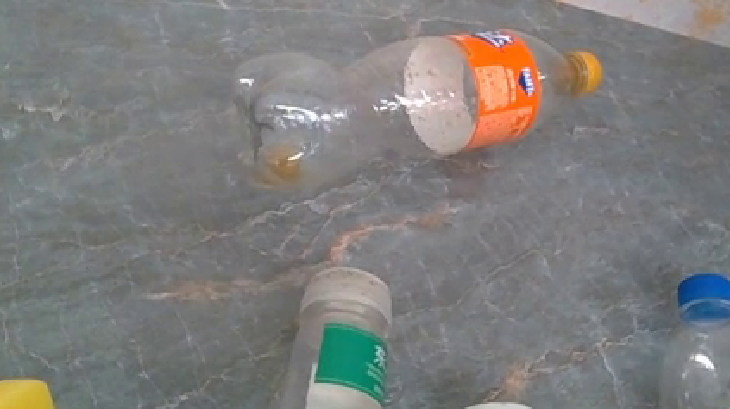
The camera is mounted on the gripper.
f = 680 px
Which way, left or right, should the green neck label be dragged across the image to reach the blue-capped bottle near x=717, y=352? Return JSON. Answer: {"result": "right"}
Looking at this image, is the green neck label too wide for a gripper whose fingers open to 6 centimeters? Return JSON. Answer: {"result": false}
